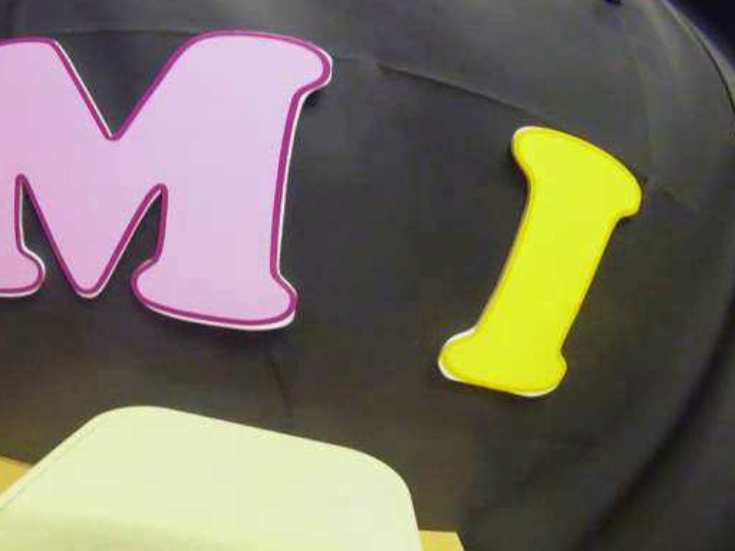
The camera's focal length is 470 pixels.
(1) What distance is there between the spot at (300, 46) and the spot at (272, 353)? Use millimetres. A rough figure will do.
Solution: 315mm
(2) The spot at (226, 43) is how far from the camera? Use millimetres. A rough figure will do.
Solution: 329mm
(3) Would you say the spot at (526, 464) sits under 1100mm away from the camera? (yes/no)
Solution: yes
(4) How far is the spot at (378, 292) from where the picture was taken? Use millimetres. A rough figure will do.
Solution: 414mm
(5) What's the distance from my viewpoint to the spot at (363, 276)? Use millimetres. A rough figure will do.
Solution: 408mm
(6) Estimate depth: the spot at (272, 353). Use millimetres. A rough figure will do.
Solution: 416mm
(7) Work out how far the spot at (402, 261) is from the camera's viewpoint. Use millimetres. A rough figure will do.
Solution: 410mm
